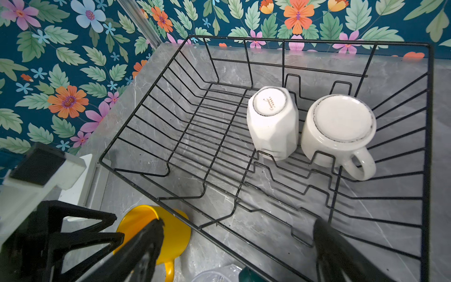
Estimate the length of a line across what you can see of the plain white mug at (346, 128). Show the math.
Physical span ≈ 7.9 cm
Edges: (335, 157), (359, 100)
Span in the image = √((359 − 335)² + (157 − 100)²) = 62 px
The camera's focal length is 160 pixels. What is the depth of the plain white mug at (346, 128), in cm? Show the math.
Distance from the camera = focal length × physical span / span in the image = 160 × 7.9 / 62 = 20.4 cm
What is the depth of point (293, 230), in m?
0.263
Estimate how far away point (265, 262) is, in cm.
25.6
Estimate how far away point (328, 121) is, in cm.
21.3
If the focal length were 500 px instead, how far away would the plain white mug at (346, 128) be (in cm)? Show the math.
Distance from the camera = focal length × physical span / span in the image = 500 × 7.9 / 62 = 63.7 cm
